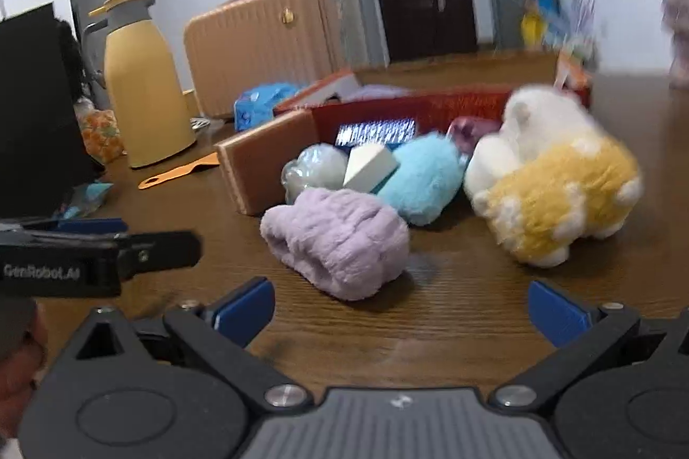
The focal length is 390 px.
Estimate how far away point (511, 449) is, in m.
0.042
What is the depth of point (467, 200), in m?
0.308
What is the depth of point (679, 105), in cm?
45.5
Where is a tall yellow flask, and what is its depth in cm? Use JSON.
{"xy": [139, 78], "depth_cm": 52.8}
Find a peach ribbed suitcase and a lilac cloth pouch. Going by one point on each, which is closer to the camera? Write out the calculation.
Peach ribbed suitcase: at (277, 33), depth ≈ 64.1 cm
Lilac cloth pouch: at (344, 240), depth ≈ 20.9 cm
Depths: 20.9 < 64.1
Answer: lilac cloth pouch
